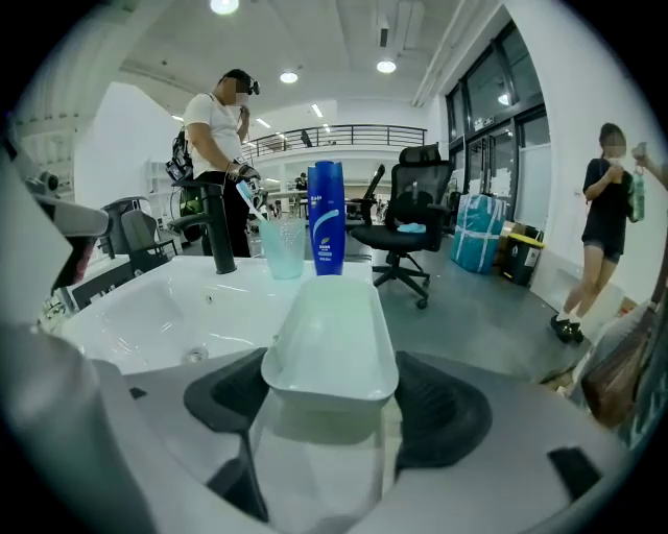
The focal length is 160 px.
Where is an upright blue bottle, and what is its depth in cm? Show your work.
Position in the image: (327, 219)
Edge pixels: (310, 218), (345, 217)
Size in pixels = √((345 − 310)² + (218 − 217)²) = 35 px
True size ≈ 5.1 cm
Distance from the camera = focal length × true size ÷ size in pixels = 160 × 5.1 ÷ 35 = 23.3 cm
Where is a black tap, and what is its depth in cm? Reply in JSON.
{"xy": [218, 235], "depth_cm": 26.2}
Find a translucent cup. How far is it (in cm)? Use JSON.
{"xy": [282, 249], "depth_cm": 23.4}
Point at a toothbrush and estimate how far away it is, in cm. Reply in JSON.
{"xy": [245, 192], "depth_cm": 22.3}
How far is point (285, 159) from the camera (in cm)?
448.7
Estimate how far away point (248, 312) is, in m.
0.198
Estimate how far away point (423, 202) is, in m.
1.021
